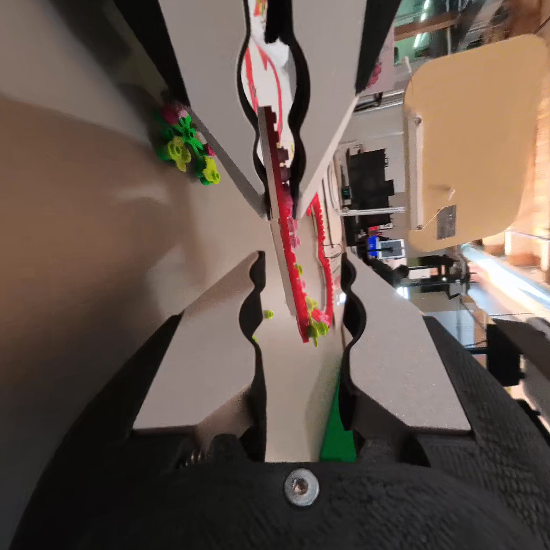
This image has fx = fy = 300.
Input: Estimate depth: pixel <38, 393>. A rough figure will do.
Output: 9 centimeters
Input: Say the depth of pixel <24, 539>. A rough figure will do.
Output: 5 centimeters
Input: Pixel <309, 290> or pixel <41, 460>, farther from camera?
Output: pixel <309, 290>
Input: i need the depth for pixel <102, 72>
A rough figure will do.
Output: 12 centimeters
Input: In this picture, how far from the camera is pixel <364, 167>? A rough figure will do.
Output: 277 centimeters
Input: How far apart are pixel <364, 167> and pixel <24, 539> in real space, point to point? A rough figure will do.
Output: 306 centimeters
